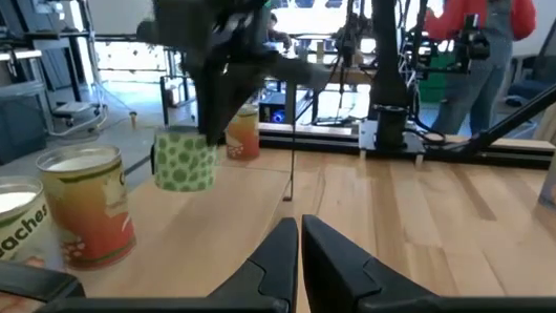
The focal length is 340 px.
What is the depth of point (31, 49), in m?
3.163
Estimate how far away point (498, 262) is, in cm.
38.2
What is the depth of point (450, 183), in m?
0.571
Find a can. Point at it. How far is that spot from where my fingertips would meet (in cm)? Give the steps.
Where the fingertips would meet: pixel (297, 230), depth ≈ 11.0 cm
Can: pixel (81, 169), depth ≈ 27.3 cm
Ahead = object depth - fingertip depth = 27.3 - 11.0 = 16.3 cm
Right of the fingertips ≈ -15.9 cm
Down from the fingertips ≈ -2.0 cm
Straight-line distance = √(ahead² + right² + down²) = √(16.3² + (-15.9)² + (-2.0)²) = 22.9 cm
